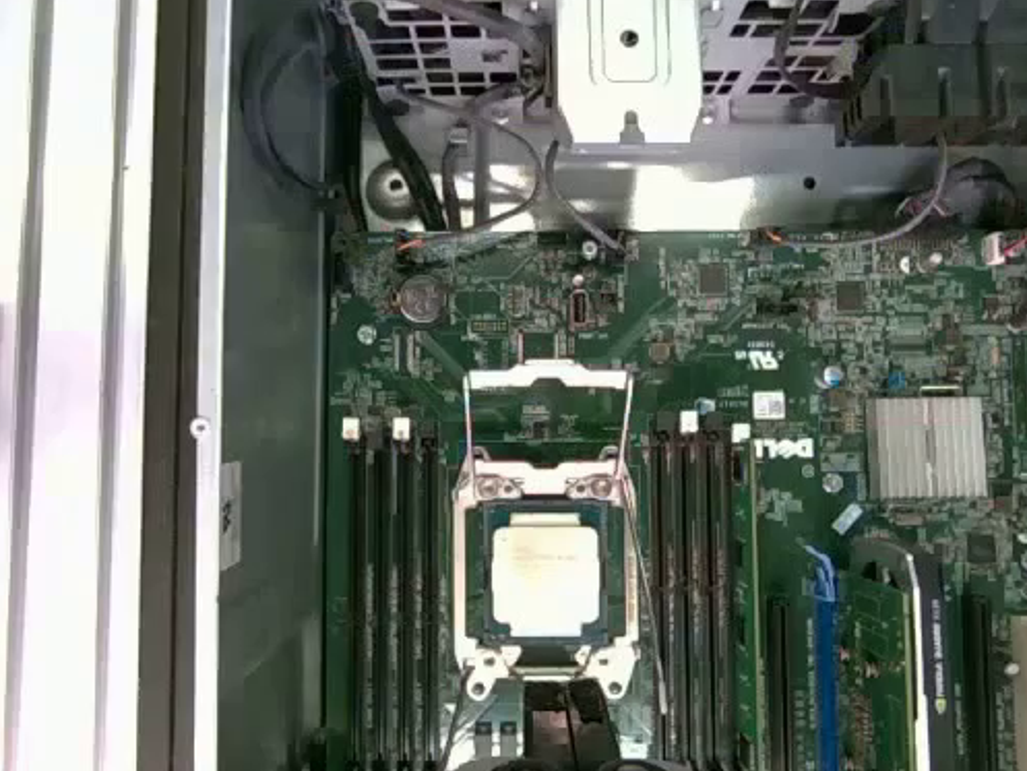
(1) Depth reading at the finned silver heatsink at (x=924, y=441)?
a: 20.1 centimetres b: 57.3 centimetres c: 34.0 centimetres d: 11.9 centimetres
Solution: c: 34.0 centimetres
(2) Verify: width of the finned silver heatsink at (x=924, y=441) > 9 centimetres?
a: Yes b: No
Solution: b: No
